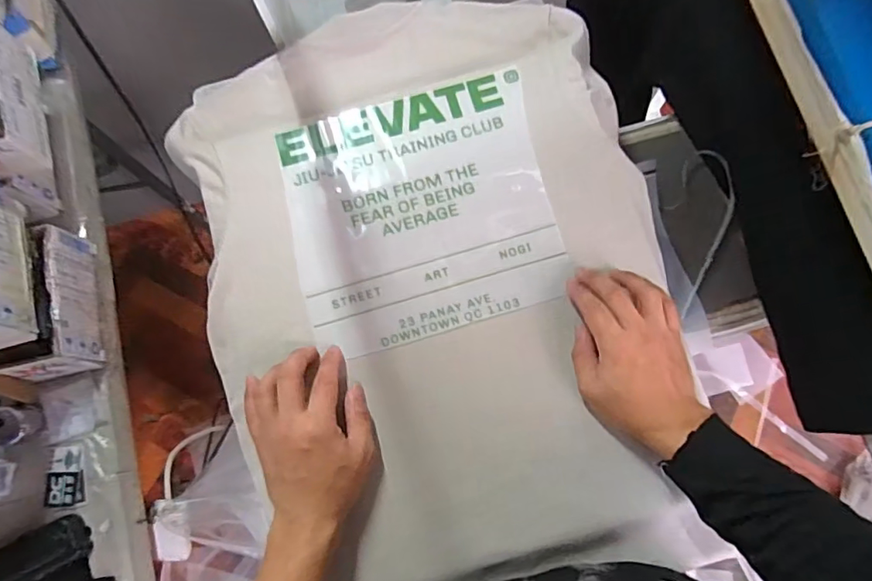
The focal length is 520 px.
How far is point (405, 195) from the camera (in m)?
0.509
